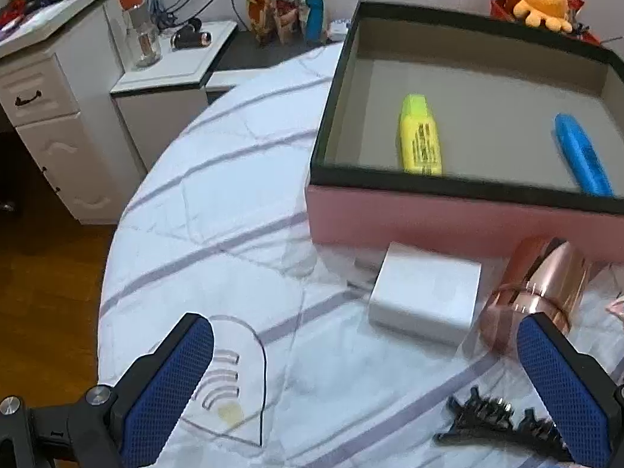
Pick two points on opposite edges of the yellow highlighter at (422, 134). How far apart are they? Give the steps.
True size ≈ 2.6 cm
Edges: (399, 137), (437, 133)
Apparent size = √((437 − 399)² + (137 − 133)²) = 38 px
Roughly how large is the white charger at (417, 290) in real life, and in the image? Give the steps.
True size ≈ 4.9 cm
Edges: (378, 278), (474, 307)
Apparent size = √((474 − 378)² + (307 − 278)²) = 100 px
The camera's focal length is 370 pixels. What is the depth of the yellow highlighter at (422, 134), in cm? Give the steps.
Depth = focal length × true size ÷ apparent size = 370 × 2.6 ÷ 38 = 25.3 cm
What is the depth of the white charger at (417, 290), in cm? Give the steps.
Depth = focal length × true size ÷ apparent size = 370 × 4.9 ÷ 100 = 18.1 cm
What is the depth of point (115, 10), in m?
0.745
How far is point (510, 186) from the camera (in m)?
0.167
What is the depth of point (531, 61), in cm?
33.5
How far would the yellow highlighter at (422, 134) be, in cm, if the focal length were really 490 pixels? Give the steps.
Depth = focal length × true size ÷ apparent size = 490 × 2.6 ÷ 38 = 33.5 cm
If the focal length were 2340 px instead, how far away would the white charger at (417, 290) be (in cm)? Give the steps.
Depth = focal length × true size ÷ apparent size = 2340 × 4.9 ÷ 100 = 114.7 cm
